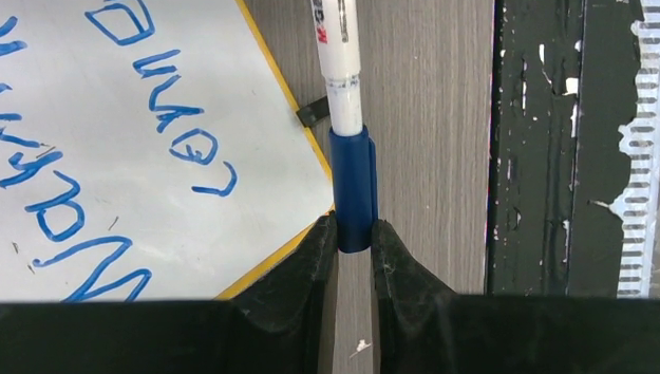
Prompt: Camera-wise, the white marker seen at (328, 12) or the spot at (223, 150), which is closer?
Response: The white marker seen at (328, 12)

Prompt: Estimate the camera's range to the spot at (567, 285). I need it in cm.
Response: 35.8 centimetres

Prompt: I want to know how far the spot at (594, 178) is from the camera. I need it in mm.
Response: 340 millimetres

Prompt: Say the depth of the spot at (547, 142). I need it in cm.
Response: 33.9 centimetres

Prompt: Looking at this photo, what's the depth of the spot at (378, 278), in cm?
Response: 9.2 centimetres

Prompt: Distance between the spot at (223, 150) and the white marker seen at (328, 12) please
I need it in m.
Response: 0.194 metres

